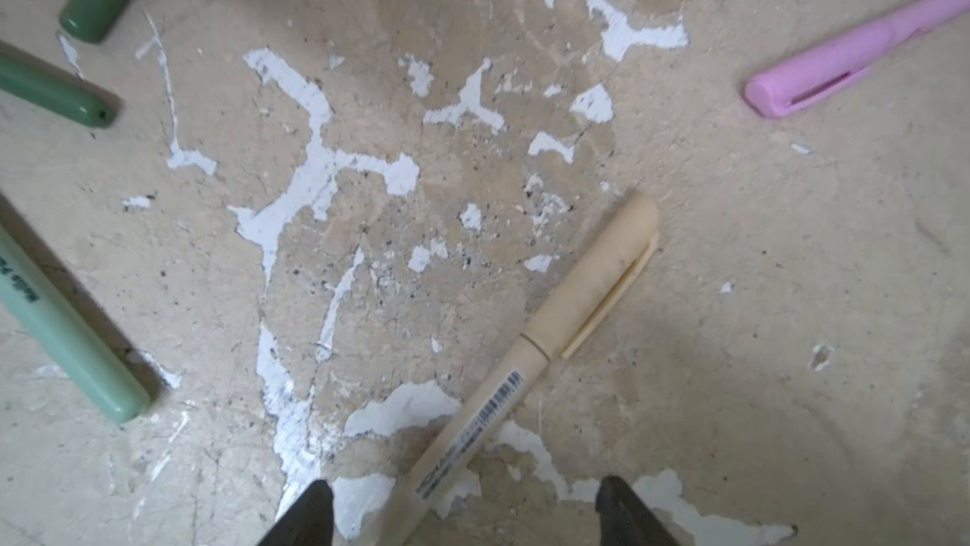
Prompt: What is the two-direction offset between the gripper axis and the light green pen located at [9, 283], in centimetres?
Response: left by 12.4 and up by 3.2

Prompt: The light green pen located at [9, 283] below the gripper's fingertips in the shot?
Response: no

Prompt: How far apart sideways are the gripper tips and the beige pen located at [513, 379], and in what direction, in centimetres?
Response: right by 1.6

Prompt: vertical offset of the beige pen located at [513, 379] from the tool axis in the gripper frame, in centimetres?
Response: up by 0.6

